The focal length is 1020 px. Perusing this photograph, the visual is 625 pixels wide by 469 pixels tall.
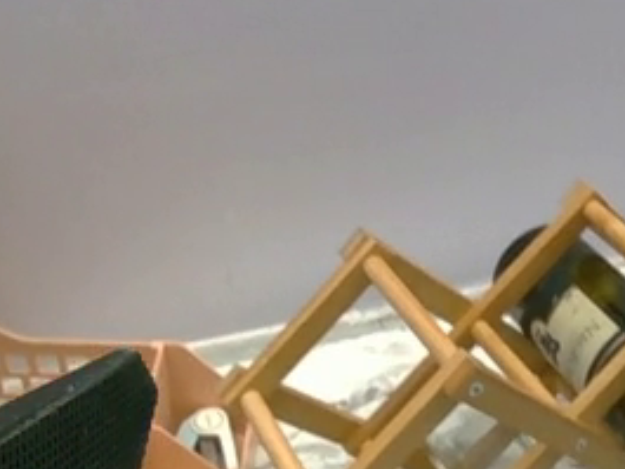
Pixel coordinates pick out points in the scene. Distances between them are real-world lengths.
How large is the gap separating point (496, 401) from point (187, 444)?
1.029 feet

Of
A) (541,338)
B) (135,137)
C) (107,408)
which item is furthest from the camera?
(135,137)

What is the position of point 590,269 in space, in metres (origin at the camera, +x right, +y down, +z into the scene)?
(0.177, 0.022, 0.630)

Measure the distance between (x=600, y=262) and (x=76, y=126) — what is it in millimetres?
373

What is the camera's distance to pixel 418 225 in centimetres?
88.6

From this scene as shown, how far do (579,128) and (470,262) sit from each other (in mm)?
157

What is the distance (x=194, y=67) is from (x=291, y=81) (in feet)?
0.239

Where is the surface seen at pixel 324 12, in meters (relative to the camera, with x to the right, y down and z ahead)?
(0.011, -0.161, 0.752)

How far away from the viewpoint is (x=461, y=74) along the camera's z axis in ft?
2.673

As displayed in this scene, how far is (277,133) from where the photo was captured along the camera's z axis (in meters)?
0.795

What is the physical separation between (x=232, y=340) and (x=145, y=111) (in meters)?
0.222

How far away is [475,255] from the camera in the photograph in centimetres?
92.4

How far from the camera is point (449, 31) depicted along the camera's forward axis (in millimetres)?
790

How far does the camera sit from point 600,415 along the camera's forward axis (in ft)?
1.820

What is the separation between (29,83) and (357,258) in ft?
0.923

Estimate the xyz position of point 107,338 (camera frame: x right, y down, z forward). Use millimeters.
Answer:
(-158, 83, 852)

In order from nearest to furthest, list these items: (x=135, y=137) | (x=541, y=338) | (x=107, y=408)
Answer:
(x=107, y=408) < (x=541, y=338) < (x=135, y=137)

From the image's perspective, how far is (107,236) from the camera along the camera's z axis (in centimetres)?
80.1

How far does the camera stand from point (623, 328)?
588 mm

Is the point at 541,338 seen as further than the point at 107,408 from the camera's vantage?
Yes

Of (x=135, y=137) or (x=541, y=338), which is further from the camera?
(x=135, y=137)

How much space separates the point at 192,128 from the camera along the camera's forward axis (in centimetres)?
77.4
